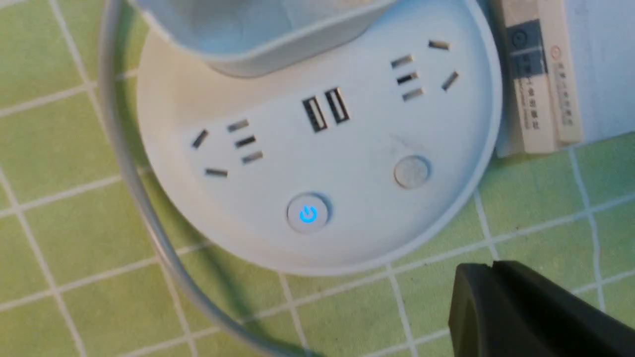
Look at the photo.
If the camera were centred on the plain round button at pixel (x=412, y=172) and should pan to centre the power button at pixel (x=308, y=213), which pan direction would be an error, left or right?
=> right
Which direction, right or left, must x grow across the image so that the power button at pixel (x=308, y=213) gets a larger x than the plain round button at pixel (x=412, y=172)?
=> left
